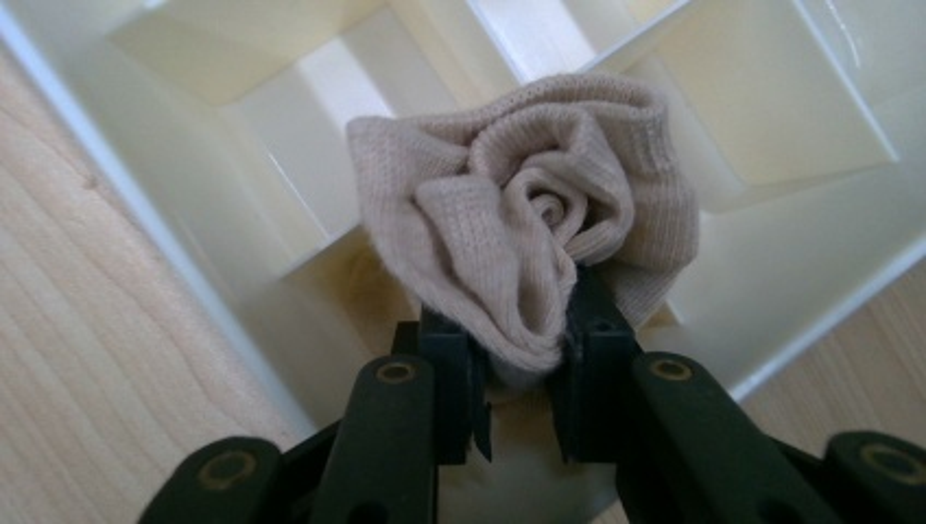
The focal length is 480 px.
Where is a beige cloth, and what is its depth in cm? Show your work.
Pixel: (492, 158)
Edge pixels: (504, 98), (561, 359)
Apparent size = √((561 − 504)² + (359 − 98)²) = 267 px
Physical size ≈ 4.5 cm
Distance = focal length × physical size ÷ apparent size = 480 × 4.5 ÷ 267 = 8.1 cm
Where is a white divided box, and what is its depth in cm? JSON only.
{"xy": [206, 92], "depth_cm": 12.6}
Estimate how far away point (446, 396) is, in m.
0.075
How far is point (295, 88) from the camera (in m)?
0.140
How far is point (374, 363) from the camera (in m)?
0.073
